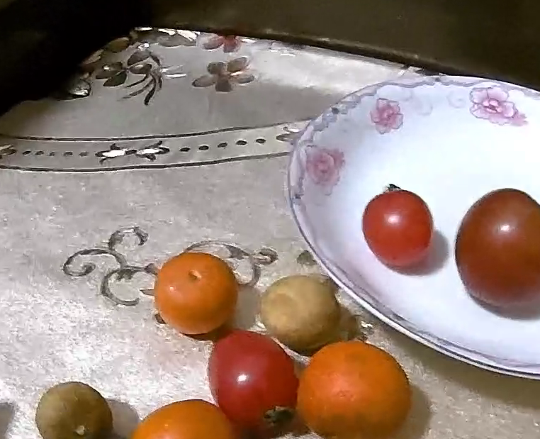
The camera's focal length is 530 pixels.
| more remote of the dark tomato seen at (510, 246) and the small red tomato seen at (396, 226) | The small red tomato |
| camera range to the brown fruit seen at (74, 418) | 0.147 meters |
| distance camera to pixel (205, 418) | 0.127 meters |
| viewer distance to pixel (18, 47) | 0.358 meters |
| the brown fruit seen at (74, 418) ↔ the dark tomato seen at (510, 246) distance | 0.154 meters |
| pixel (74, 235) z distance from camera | 0.239 meters |
